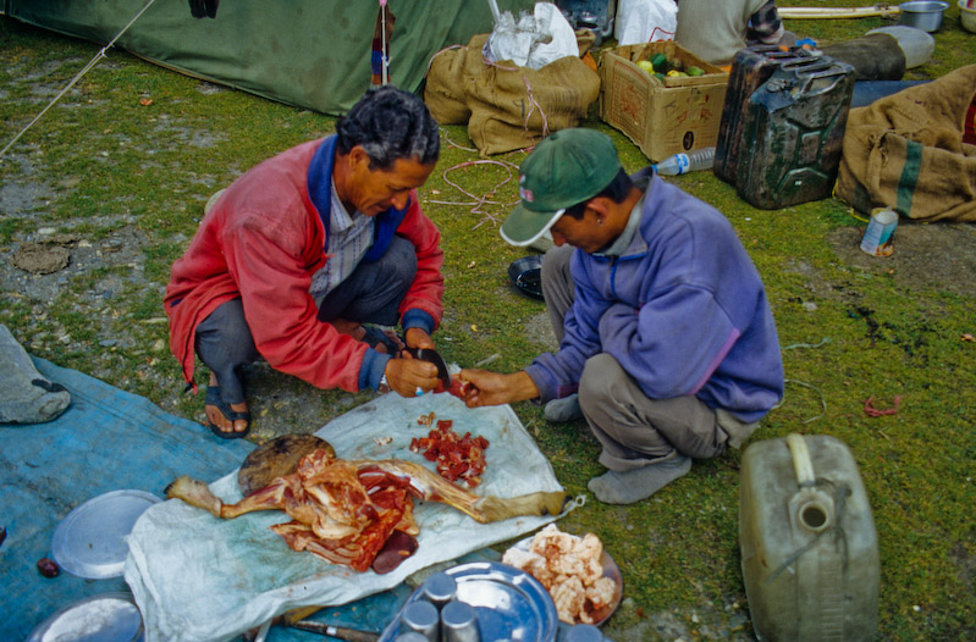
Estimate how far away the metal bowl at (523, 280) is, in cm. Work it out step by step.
Opposite edges: (534, 254), (534, 299)
Actual size ≈ 28.9 cm
Size in the image = 299 − 254 = 45 px
Focal length ≈ 730 px
Distance from the camera = focal length × actual size / size in the image = 730 × 28.9 / 45 = 468.8 cm
